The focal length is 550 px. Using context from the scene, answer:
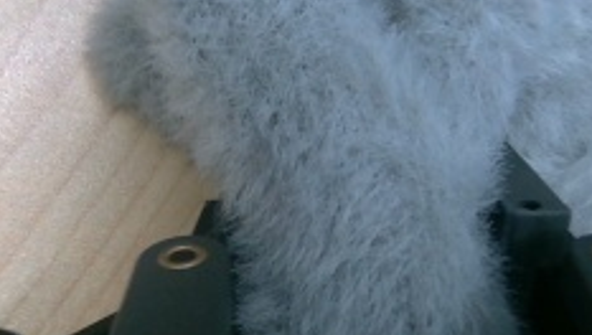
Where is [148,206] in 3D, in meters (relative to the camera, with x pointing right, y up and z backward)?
(-0.028, -0.008, -0.108)

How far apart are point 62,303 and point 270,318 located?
0.04 meters

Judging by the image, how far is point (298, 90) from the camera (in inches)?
3.33

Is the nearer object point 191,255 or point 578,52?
point 191,255

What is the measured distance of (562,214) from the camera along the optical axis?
0.249ft

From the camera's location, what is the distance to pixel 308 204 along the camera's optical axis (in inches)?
3.17

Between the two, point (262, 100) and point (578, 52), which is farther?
point (578, 52)

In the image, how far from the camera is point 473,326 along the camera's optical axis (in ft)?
0.25

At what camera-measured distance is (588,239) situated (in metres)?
0.08

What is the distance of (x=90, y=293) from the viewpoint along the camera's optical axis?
0.10m

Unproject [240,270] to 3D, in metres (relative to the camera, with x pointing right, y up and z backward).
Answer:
(-0.008, -0.015, -0.083)

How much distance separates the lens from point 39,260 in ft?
0.33

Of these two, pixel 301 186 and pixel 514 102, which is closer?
pixel 301 186

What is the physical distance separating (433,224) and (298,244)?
0.02 metres

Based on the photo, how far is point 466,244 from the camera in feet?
0.26

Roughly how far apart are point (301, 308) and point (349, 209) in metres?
0.02

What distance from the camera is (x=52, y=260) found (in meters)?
0.10

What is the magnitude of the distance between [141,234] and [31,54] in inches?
1.64

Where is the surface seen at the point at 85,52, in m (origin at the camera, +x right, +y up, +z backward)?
(-0.041, 0.023, -0.112)

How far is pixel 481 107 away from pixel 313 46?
3.2 centimetres
